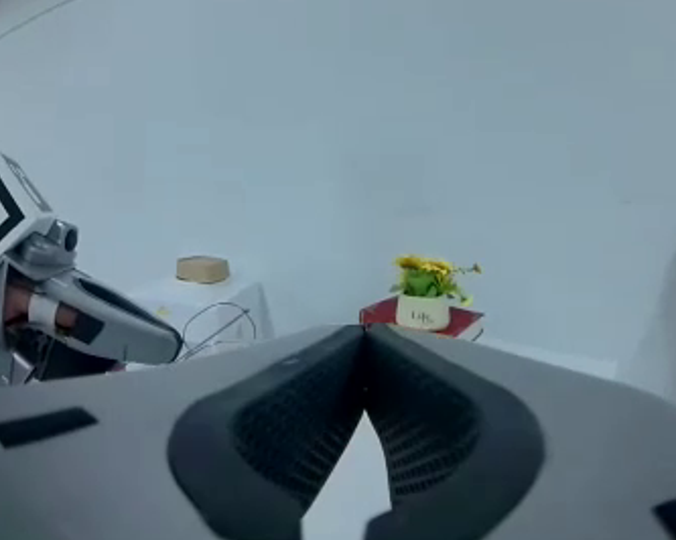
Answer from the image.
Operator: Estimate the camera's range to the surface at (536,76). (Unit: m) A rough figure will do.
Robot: around 0.77 m
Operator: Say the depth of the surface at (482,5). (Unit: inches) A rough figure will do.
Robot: around 29 in
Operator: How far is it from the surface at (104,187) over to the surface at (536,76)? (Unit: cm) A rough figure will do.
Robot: around 179 cm
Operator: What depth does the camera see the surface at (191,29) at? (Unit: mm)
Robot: around 925 mm
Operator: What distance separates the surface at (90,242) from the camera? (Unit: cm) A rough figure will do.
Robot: around 124 cm
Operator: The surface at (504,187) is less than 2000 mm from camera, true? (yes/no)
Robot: yes
